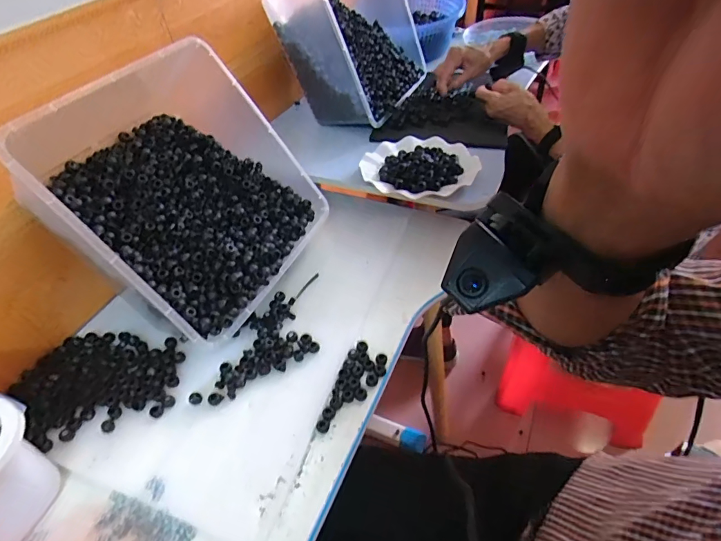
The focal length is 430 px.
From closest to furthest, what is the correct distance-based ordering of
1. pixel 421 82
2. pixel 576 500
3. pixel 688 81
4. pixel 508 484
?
pixel 688 81
pixel 576 500
pixel 508 484
pixel 421 82

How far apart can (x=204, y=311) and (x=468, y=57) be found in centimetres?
68.8

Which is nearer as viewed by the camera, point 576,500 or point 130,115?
point 576,500

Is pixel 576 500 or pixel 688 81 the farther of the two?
pixel 576 500

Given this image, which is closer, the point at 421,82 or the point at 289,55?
the point at 289,55

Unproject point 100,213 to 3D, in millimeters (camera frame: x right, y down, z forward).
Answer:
(-324, -71, 539)

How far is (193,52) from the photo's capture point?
58.5cm

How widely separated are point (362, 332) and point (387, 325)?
0.124 ft

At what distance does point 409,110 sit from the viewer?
0.86 m

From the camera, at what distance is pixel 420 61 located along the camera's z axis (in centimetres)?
98.4

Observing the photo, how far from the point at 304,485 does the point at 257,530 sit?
2.35 inches

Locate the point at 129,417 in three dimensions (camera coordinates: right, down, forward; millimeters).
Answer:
(-272, 174, 510)

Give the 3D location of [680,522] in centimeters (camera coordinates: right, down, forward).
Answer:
(24.0, 18.9, 32.5)

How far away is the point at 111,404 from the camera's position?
0.53 meters

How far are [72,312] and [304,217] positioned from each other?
14.11 inches

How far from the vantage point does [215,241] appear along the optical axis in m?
0.57

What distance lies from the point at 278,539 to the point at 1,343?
0.42 m

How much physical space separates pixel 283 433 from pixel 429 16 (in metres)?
1.11

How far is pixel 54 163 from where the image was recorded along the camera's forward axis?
53.8 centimetres

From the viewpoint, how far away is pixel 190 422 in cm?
50.3

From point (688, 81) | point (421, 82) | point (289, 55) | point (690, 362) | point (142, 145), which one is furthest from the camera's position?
point (421, 82)

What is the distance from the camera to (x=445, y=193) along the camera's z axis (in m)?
0.65

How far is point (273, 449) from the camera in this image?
0.48m
